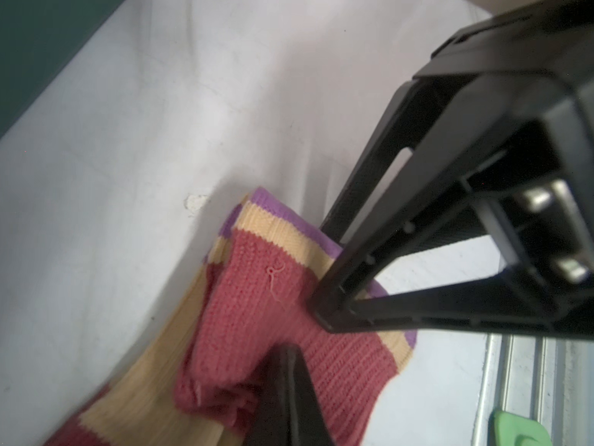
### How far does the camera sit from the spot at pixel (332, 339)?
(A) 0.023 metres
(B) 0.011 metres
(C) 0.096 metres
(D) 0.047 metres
C

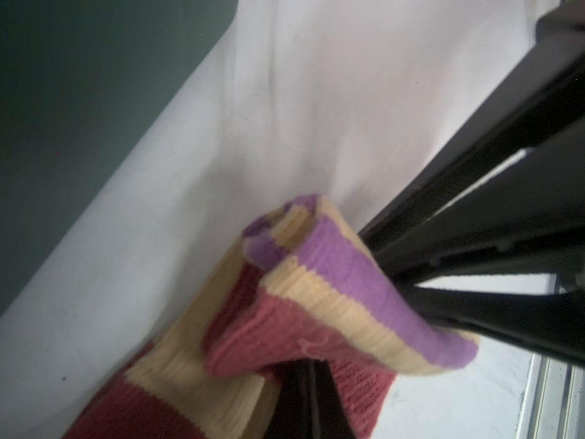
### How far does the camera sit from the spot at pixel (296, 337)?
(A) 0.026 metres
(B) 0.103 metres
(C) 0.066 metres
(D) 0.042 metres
C

